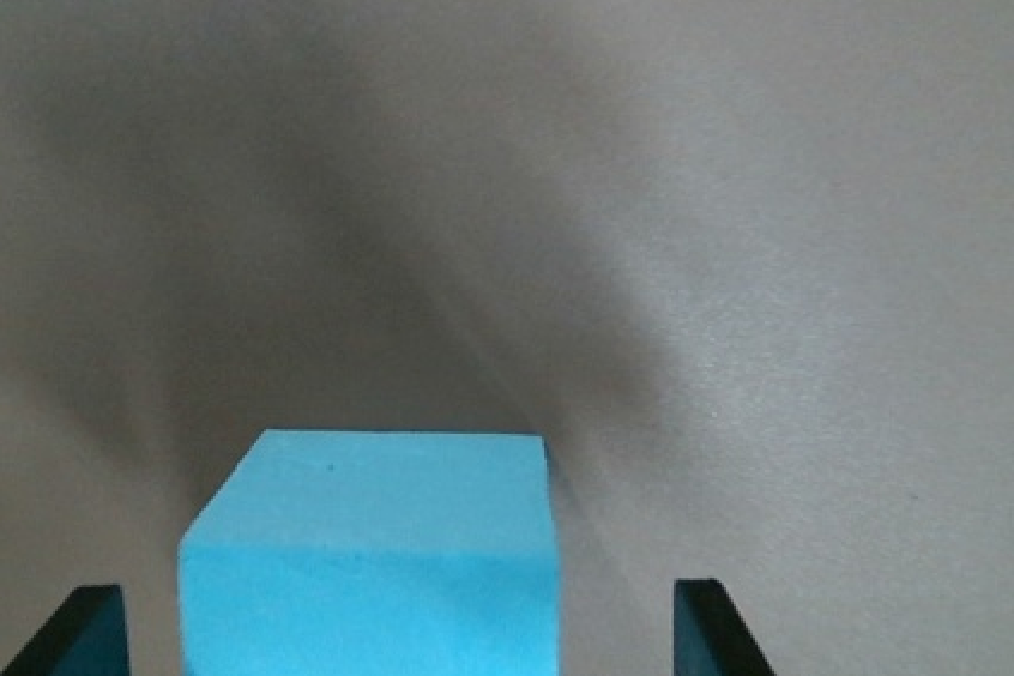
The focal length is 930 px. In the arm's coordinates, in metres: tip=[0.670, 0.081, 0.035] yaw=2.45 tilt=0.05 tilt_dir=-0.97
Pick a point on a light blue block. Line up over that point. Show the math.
Light blue block: at (367, 624)
Spot straight below the gripper: (401, 593)
Gap right in the picture: about -0.003 m
Gap up in the picture: about 0.004 m
Picture right, in the arm's axes = (cos(yaw), sin(yaw)) = (cos(2.45), sin(2.45)) = (-0.770, 0.638)
Picture up, in the arm's axes = (-sin(yaw), cos(yaw)) = (-0.638, -0.770)
Move = gap right * picture right + gap up * picture up = -0.003 * (-0.770, 0.638) + 0.004 * (-0.638, -0.770) = (0.000, -0.005) m
Target = tip + move = (0.670, 0.081) + (0.000, -0.005) = (0.670, 0.076) m
Length of the move = sqrt(0.000^2 + (-0.005)^2) = 0.005 m
Lined up already (within 0.02 m)? 0.005 < 0.02, so yes
